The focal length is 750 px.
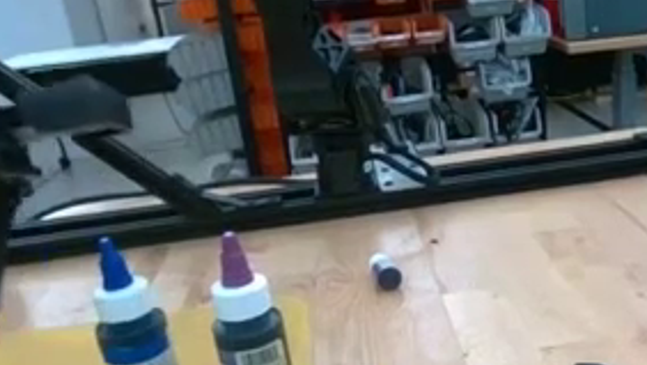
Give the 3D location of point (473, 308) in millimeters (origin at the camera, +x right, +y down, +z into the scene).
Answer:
(106, 89, 506)

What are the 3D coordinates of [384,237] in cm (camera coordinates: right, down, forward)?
(5.7, 5.1, 67.2)

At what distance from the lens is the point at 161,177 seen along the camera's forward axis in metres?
0.745

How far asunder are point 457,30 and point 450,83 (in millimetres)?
178

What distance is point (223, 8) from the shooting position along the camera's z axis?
2.593m

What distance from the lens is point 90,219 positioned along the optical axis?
2.600ft

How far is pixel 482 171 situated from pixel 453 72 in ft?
5.452

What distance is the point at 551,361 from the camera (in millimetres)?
422

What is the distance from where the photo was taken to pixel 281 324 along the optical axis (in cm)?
36.6

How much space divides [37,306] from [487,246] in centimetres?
38.0

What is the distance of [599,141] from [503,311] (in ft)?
1.287

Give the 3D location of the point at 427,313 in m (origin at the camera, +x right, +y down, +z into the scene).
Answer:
(0.075, 0.093, 0.514)

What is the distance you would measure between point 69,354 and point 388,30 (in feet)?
6.517

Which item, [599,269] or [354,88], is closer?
[599,269]

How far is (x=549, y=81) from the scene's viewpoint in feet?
9.560

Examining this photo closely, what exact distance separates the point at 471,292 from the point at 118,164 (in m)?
0.372

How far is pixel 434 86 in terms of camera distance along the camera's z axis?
236.4cm

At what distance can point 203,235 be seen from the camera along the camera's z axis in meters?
0.754

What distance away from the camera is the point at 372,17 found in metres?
2.355
